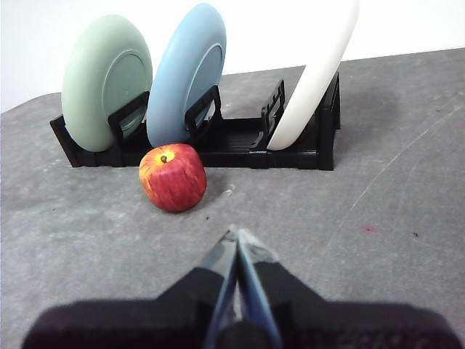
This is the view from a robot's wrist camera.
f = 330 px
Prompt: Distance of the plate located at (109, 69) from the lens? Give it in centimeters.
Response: 41.4 centimeters.

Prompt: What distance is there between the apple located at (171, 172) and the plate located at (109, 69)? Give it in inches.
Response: 7.1 inches.

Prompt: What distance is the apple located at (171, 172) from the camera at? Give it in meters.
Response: 0.332 meters.

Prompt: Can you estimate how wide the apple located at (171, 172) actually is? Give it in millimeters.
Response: 65 millimeters.

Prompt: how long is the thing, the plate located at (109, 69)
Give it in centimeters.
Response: 17.0 centimeters.

